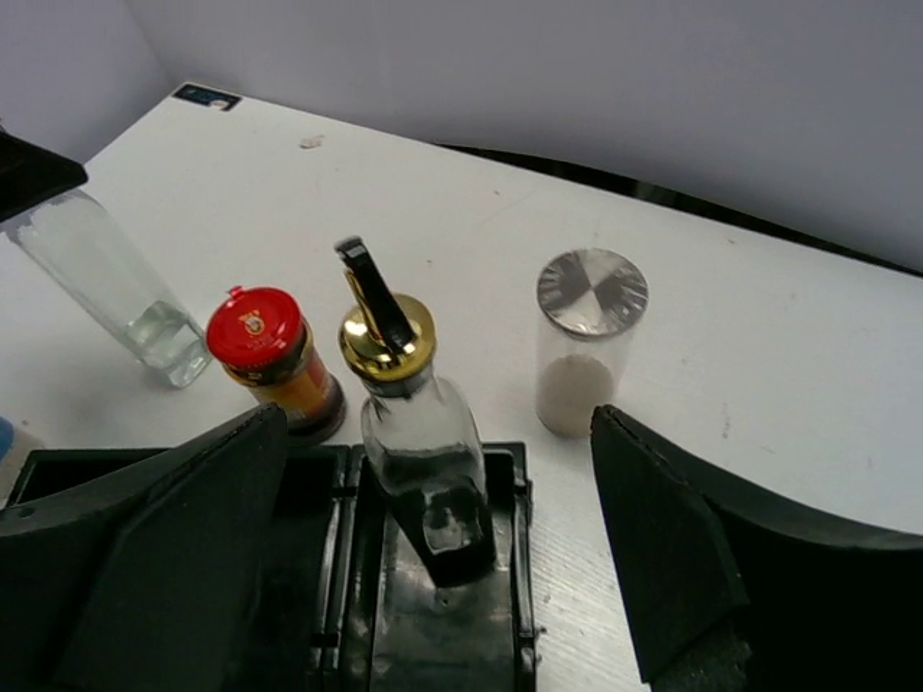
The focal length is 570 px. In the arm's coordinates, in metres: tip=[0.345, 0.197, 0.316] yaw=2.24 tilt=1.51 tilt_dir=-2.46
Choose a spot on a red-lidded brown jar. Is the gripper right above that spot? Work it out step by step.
Red-lidded brown jar: pixel (261, 338)
Spot straight below the gripper: (493, 627)
Gap right in the picture ~ -0.144 m
Gap up in the picture ~ 0.155 m
Picture right, in the arm's axes = (cos(yaw), sin(yaw)) = (cos(2.24), sin(2.24)) = (-0.620, 0.784)
Picture up, in the arm's axes = (-sin(yaw), cos(yaw)) = (-0.784, -0.620)
Move = gap right * picture right + gap up * picture up = -0.144 * (-0.620, 0.784) + 0.155 * (-0.784, -0.620) = (-0.032, -0.209) m
Goal = tip + move = (0.345, 0.197) + (-0.032, -0.209) = (0.313, -0.012) m
Distance to move = sqrt((-0.032)**2 + (-0.209)**2) = 0.211 m
Lined up (within 0.02 m)? 0.211 >= 0.02, so no
